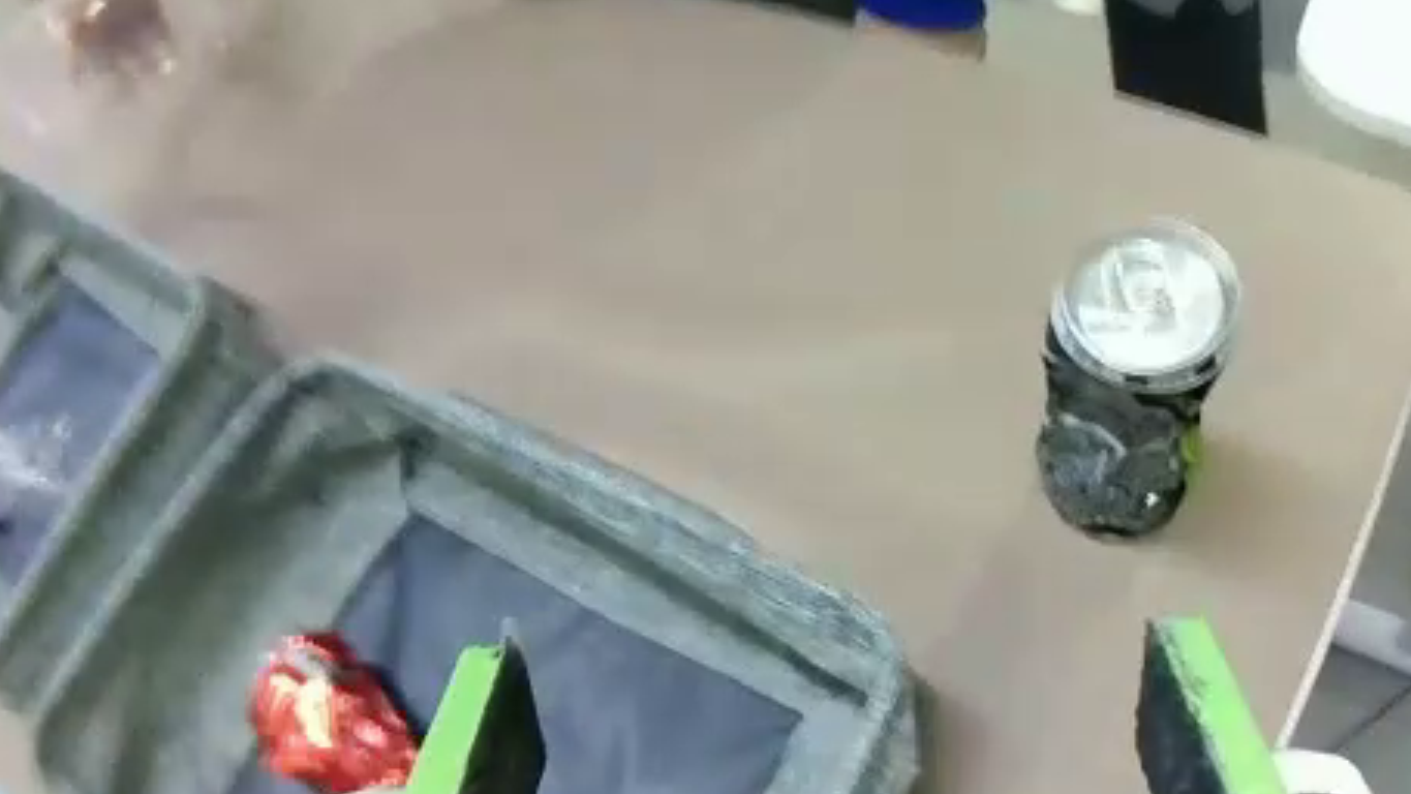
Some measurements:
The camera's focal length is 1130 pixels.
(1) How far away does the dark crushed can at (1136,386) sit from the point where this was shot?
Solution: ~31.2 cm.
(2) In the real world, how wide is the dark crushed can at (1136,386)?
Solution: ~5.0 cm.
